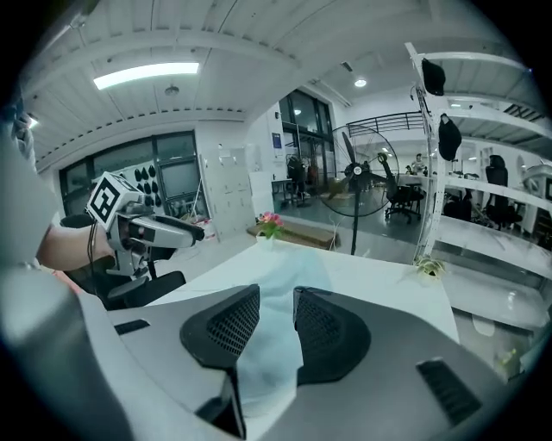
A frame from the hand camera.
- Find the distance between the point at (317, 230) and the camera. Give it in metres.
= 2.04
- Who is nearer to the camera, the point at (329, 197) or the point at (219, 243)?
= point at (329, 197)
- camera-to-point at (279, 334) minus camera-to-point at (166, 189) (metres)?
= -2.13
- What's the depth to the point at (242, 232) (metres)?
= 2.87
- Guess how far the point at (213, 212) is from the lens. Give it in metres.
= 2.41
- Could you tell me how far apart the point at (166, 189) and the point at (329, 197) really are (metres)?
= 3.21
